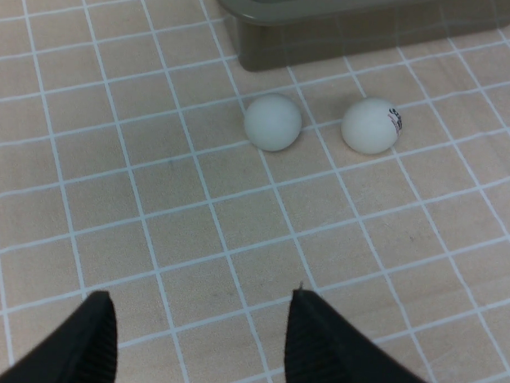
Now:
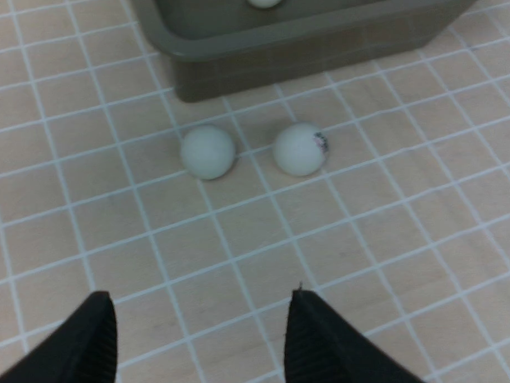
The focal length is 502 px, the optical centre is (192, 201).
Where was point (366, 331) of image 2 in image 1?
[433, 319]
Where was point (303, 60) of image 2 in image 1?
[380, 32]
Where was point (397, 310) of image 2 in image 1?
[468, 302]
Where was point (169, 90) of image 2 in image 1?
[233, 57]
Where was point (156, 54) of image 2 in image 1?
[220, 20]
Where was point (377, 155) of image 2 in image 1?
[451, 138]
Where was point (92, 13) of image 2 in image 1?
out of view
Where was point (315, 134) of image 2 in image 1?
[390, 110]
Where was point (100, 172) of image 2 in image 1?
[161, 137]
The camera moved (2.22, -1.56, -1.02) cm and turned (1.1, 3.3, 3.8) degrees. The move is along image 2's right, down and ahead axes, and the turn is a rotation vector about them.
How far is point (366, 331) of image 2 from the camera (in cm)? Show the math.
Match in image 1: (433, 319)
Lens distortion: small
With the camera's turn undone = (433, 319) rotated by (-1.1, -3.3, -3.8) degrees = (407, 311)
Parallax in x = 407 - 366 = 41 px
Pixels from centre = 407 - 192 = 215 px
Depth = (focal length * move right - pixels from centre * move ahead) / parallax = (502 * 2.22 - 215 * (-1.02)) / 41 = (1114.44 - (-219.3)) / 41 = 1333.74 / 41 = 32.5 cm
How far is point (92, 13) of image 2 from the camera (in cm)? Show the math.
Match in image 1: out of view, so can't triangulate
Depth: about 44.7 cm
